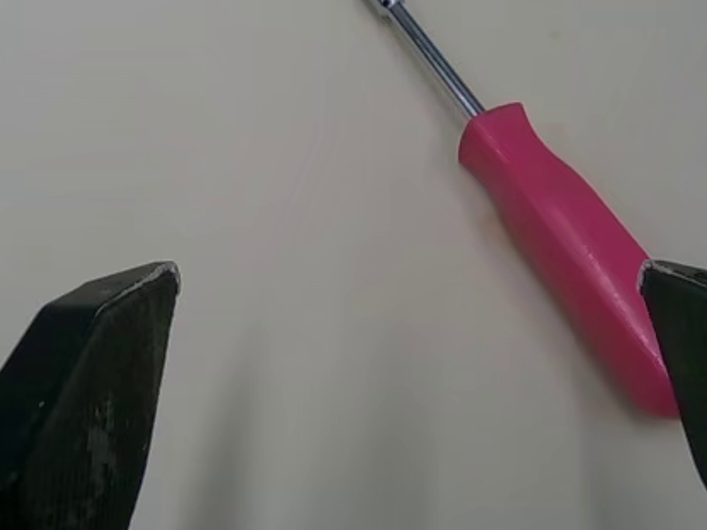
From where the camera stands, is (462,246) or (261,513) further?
(462,246)

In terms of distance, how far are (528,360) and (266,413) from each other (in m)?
0.060

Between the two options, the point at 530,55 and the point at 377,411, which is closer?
the point at 377,411

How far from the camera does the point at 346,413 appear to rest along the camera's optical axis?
14.8 cm

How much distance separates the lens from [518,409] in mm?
151

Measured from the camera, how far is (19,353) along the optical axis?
0.069 meters

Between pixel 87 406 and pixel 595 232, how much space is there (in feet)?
0.391

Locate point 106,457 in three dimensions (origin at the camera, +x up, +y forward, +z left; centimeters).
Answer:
(-2.0, 7.3, 2.6)

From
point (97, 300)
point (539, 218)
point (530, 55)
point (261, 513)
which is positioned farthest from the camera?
point (530, 55)

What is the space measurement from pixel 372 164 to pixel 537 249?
0.048 m

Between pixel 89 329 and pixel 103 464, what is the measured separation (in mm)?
14

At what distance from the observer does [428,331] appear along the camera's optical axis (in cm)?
15.7

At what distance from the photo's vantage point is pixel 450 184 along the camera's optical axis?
17.7cm

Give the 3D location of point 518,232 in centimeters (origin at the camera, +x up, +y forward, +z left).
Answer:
(0.8, 16.8, -4.1)

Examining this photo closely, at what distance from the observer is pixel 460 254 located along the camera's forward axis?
168mm

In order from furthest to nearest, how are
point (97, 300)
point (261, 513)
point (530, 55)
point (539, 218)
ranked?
1. point (530, 55)
2. point (539, 218)
3. point (261, 513)
4. point (97, 300)

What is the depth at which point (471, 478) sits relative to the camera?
0.144m

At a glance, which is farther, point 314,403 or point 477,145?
point 477,145

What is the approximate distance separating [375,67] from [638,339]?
10.5 centimetres

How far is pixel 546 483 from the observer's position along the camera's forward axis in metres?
0.144

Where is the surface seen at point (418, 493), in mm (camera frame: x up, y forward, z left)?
(-47, 142, -14)

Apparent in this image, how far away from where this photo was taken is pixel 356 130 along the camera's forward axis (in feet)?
0.602

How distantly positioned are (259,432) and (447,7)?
0.467 feet
